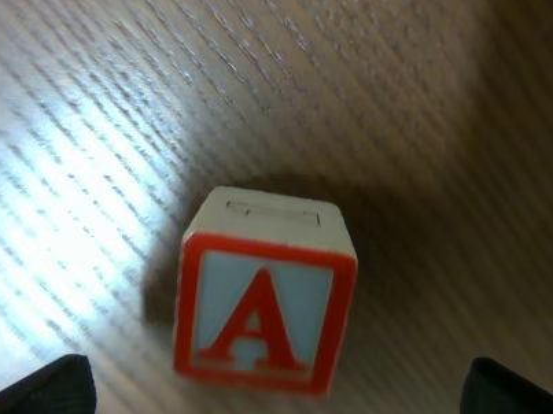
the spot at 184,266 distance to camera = 3.0 in
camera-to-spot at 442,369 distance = 4.6 in
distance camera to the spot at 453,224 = 4.1 in
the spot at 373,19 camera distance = 3.7 in
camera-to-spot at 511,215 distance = 4.1 in
